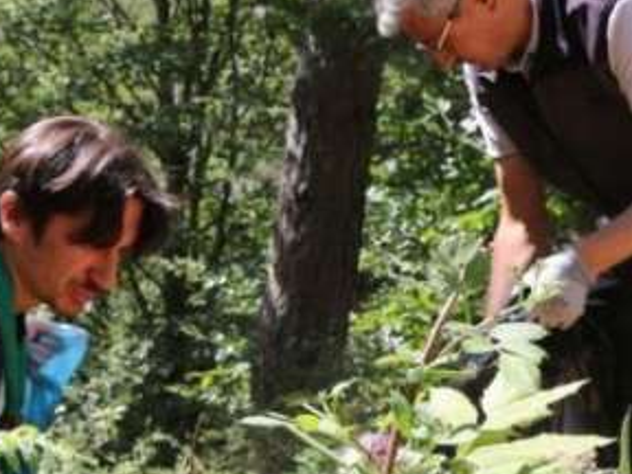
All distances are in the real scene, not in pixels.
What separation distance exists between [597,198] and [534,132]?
0.24 metres

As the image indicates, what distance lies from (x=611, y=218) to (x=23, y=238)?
161 centimetres

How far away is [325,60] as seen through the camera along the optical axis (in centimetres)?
891

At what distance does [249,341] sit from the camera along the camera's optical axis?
39.8 ft

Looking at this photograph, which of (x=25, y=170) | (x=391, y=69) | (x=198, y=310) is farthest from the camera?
(x=198, y=310)

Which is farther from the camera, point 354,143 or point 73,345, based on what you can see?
point 354,143

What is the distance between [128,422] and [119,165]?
11.2 metres

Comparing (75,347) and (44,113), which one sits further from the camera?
(44,113)

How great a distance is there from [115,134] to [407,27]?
93 cm

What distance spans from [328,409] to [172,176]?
44.3 feet

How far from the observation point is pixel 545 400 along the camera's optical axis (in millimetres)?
1874

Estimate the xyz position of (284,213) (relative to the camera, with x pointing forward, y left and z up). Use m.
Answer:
(9.30, 0.19, 0.14)

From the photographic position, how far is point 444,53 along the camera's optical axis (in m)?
3.36

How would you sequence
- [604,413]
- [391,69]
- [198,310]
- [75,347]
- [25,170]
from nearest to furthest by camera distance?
[25,170] → [75,347] → [604,413] → [391,69] → [198,310]

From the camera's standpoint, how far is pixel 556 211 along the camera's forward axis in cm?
699

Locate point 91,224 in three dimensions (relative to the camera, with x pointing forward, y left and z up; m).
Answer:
(2.62, 0.38, 0.02)

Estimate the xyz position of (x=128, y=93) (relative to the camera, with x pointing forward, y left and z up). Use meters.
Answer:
(16.26, 1.99, 1.53)

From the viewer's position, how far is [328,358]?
8987mm

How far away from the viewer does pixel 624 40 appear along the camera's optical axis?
3.27 metres

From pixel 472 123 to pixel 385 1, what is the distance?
1.14 m

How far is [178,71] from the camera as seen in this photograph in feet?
51.4

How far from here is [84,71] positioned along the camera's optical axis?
15830mm

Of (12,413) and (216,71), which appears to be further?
(216,71)
